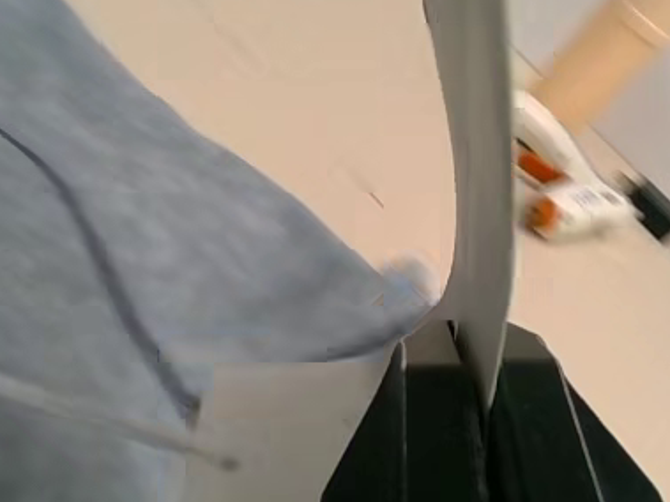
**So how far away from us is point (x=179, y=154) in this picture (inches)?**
10.3 inches.

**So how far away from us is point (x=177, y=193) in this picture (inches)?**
9.8 inches.

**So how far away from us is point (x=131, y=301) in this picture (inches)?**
8.1 inches.

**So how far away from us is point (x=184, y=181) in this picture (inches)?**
10.0 inches.

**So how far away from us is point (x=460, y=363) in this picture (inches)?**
3.0 inches.

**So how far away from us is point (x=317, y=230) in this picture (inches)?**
10.7 inches.

